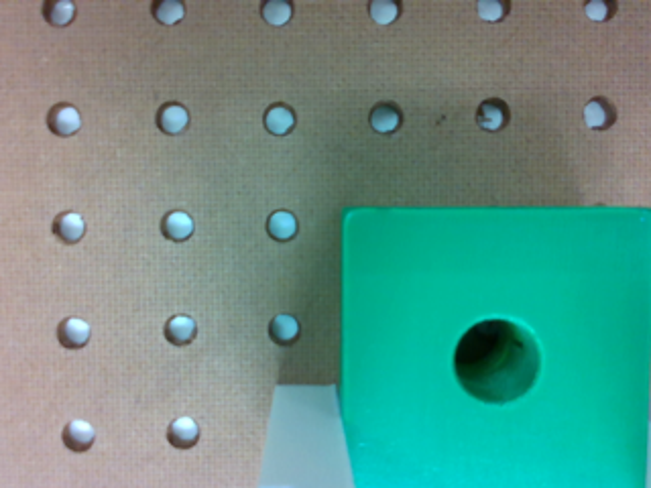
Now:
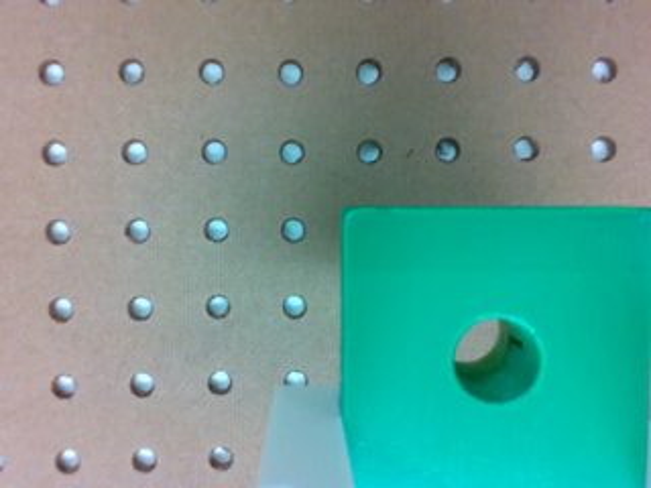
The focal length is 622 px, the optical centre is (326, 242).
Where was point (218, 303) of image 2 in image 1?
[181, 325]
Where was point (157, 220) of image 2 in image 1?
[96, 212]
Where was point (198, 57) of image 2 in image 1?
out of view
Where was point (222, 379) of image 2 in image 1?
[187, 427]
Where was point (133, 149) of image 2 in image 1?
[62, 115]
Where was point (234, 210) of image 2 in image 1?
[202, 198]
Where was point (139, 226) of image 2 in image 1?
[71, 221]
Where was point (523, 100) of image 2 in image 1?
[596, 46]
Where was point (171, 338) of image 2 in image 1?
[117, 373]
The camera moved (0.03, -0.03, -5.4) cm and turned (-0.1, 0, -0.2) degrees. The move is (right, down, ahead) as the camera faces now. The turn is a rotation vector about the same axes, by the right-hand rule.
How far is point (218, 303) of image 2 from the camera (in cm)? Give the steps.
In image 1: (181, 325)
Lens distortion: small
With the camera's turn undone = (181, 325) rotated by (0.1, 0, 0.2) degrees = (181, 323)
Disparity in x = 181 − 218 = -37 px
Pixels from centre = 181 − 326 = -145 px
Depth = (focal length × move right − pixels from centre × move ahead) ÷ disparity = (622 × 0.03 − (-145) × (-5.4)) ÷ (-37) = (18.66 − 783) ÷ (-37) = -764.34 ÷ (-37) = 20.7 cm
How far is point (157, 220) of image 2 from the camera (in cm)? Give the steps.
In image 1: (96, 212)
Lens distortion: small
With the camera's turn undone = (96, 212) rotated by (0.1, 0, 0.2) degrees = (96, 210)
Disparity in x = 96 − 157 = -61 px
Pixels from centre = 96 − 326 = -230 px
Depth = (focal length × move right − pixels from centre × move ahead) ÷ disparity = (622 × 0.03 − (-230) × (-5.4)) ÷ (-61) = (18.66 − 1242) ÷ (-61) = -1223.34 ÷ (-61) = 20.1 cm
